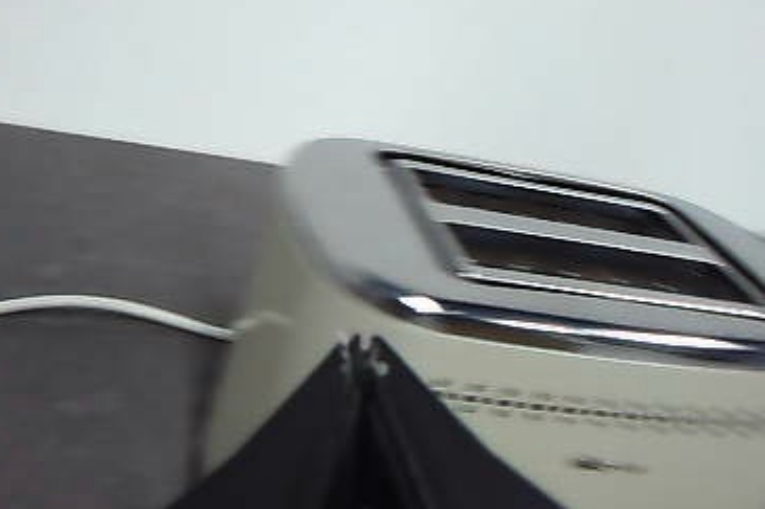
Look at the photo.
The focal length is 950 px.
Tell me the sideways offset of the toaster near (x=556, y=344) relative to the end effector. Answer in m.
0.067 right
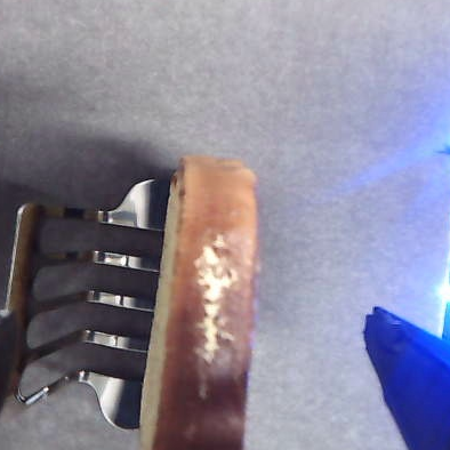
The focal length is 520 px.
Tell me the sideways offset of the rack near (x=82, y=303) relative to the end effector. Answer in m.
0.053 left
